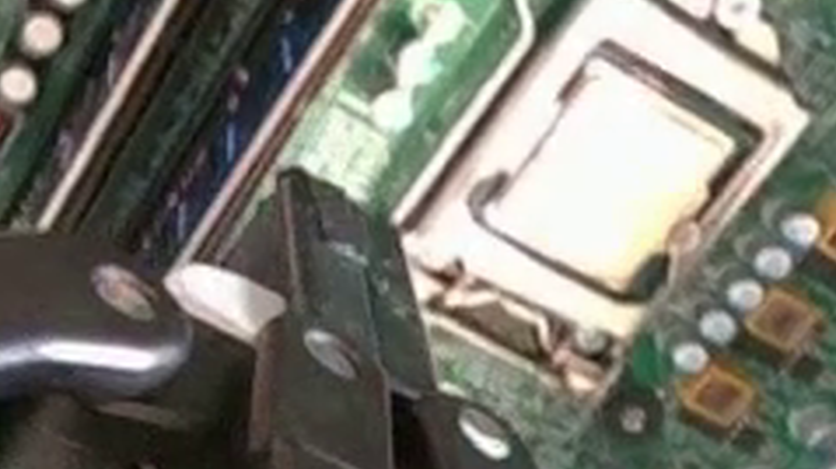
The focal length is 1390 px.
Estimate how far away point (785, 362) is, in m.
0.260
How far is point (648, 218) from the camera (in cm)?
23.8
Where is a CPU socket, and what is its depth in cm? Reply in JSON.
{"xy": [613, 152], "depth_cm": 23.1}
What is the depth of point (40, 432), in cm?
11.1
